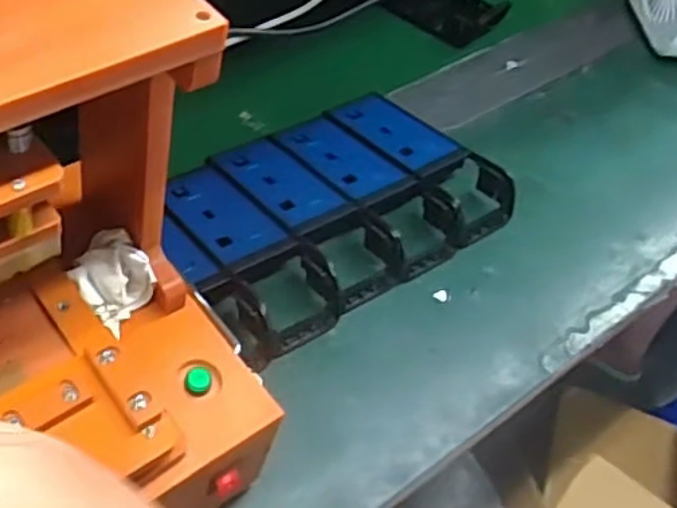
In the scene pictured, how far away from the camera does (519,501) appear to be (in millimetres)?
1101

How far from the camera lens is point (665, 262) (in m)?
0.896

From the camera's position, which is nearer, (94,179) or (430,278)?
(94,179)

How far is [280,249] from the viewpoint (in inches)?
27.12

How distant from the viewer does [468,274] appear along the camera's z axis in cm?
78.0

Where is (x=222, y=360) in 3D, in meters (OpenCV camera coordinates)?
(-0.079, 0.071, 0.502)

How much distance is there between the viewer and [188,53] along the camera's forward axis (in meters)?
0.342

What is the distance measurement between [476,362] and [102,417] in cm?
40.0

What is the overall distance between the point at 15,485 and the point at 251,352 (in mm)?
402

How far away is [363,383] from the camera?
0.671 metres

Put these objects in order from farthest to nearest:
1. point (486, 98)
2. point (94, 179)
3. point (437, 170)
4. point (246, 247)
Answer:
point (486, 98) > point (437, 170) > point (246, 247) > point (94, 179)

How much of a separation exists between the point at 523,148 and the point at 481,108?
0.081m

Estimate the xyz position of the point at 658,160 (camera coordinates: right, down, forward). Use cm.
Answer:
(36.3, -11.3, 98.7)

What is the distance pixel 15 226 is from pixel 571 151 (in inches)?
30.17

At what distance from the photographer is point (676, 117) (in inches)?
41.98

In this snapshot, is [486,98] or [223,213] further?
[486,98]

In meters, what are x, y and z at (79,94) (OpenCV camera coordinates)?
(-0.113, -0.070, 0.313)

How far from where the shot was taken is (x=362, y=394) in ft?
2.178

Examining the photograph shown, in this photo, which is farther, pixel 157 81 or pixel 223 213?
pixel 223 213

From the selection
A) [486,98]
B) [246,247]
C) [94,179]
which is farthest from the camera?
[486,98]

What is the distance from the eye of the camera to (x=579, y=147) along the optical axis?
0.979 metres

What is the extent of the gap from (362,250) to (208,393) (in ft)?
0.998

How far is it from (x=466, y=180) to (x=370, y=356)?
25.8 cm
